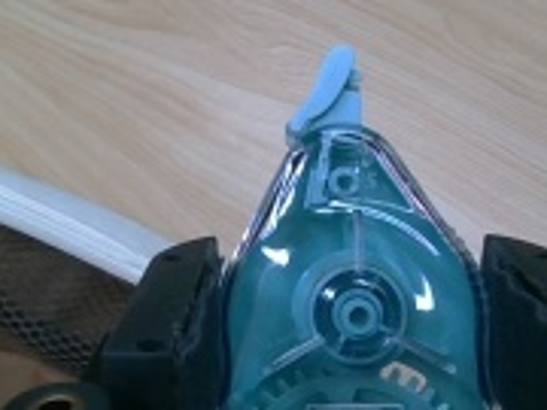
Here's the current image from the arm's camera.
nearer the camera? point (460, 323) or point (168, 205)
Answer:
point (460, 323)
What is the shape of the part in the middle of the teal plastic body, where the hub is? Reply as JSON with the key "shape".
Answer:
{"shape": "round"}
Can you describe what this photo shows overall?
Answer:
A shiny, see-through teal plastic dispenser with a light blue tip sits between two black gripper fingers. Behind it is a light wood-grain surface. On the left, a pale rim runs along a dark mesh area.
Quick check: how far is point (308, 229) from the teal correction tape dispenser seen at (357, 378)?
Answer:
2 cm
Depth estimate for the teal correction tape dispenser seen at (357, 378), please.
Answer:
8 cm
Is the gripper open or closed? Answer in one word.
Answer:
Open
